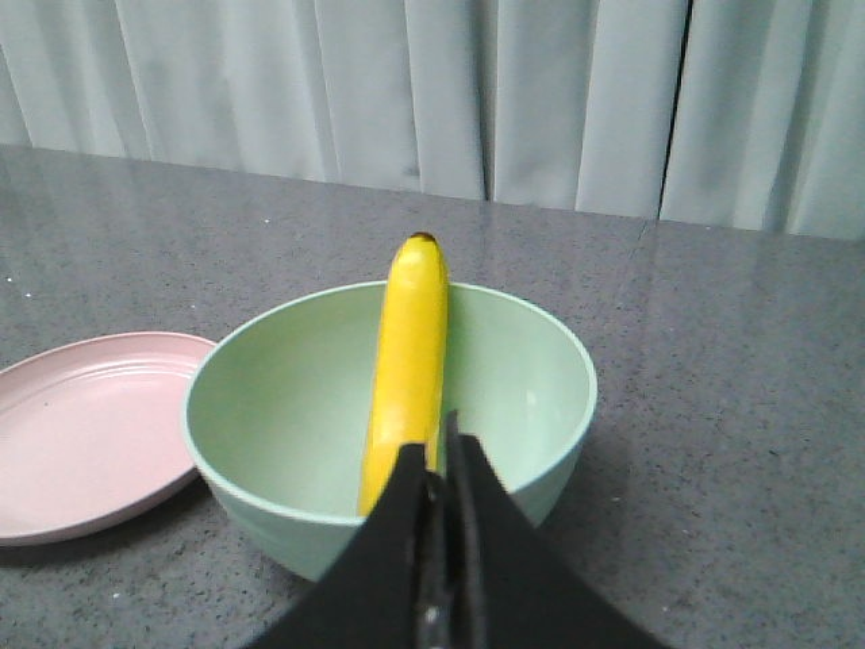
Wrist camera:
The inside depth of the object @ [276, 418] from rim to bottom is 8.8 centimeters.
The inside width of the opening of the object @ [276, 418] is 18.8 centimeters.
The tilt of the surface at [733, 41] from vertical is 3°.
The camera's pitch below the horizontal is 31°.
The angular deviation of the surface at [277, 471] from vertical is 37°.
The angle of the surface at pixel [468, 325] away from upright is 13°.
